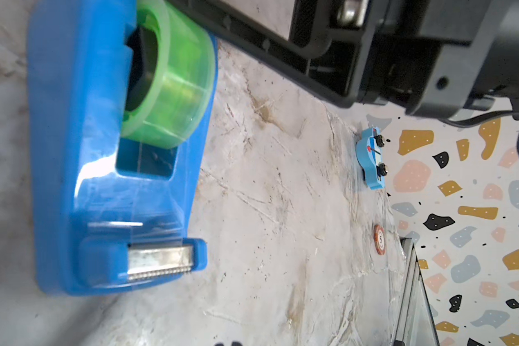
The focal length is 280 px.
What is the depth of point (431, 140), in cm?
44.7
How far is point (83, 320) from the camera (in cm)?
10.8
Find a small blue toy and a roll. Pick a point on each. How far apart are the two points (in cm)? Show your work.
Small blue toy: pixel (367, 148), depth: about 35.5 cm
Roll: pixel (168, 97), depth: about 8.6 cm
Gap across the image: about 20.4 cm
Depth gap = 35.5 - 8.6 = 26.9 cm
Straight-line distance = sqrt(gap across the image^2 + depth gap^2) = sqrt(20.4^2 + 26.9^2) = 33.8 cm
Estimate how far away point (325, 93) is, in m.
0.09
